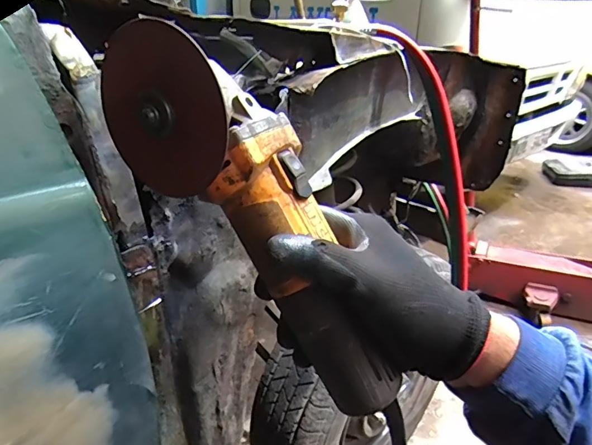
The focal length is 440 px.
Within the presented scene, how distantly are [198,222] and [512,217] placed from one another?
8.744ft

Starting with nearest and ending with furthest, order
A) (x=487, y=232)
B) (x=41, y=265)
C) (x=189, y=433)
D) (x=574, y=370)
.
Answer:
(x=41, y=265) → (x=574, y=370) → (x=189, y=433) → (x=487, y=232)

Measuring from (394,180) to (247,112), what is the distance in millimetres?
975

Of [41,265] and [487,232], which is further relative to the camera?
[487,232]

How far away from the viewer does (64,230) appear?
240mm

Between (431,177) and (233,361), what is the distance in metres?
0.799

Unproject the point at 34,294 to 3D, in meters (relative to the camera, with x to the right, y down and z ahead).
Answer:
(-0.138, 0.038, 0.234)

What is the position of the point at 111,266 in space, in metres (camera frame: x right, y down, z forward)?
(-0.110, 0.026, 0.263)

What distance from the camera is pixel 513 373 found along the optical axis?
292 millimetres

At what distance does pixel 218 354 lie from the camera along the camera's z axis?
1.502 feet

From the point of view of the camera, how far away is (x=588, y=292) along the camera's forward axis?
5.374 feet

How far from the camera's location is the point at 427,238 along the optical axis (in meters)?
1.263

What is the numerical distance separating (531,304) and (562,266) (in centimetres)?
20.5

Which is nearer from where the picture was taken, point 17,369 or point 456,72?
point 17,369

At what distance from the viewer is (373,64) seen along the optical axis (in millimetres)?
618

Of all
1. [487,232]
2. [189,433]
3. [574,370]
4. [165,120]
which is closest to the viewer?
[165,120]

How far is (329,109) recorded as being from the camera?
22.65 inches

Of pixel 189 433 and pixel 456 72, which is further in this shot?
pixel 456 72

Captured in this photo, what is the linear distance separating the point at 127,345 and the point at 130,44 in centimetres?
18.5

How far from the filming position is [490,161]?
1062 millimetres

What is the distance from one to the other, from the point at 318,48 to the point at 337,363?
1.285 ft

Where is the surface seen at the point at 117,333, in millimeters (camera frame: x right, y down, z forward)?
(-111, 69, 275)

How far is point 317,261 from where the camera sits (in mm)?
266
